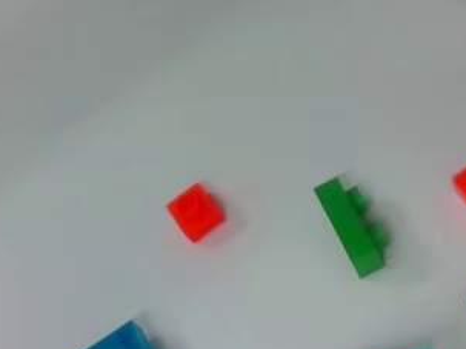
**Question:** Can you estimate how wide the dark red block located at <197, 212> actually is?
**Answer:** 1.6 cm

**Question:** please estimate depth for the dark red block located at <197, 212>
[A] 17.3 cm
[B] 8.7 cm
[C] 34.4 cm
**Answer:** C

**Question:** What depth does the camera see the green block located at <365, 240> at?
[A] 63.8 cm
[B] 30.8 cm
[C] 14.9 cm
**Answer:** B

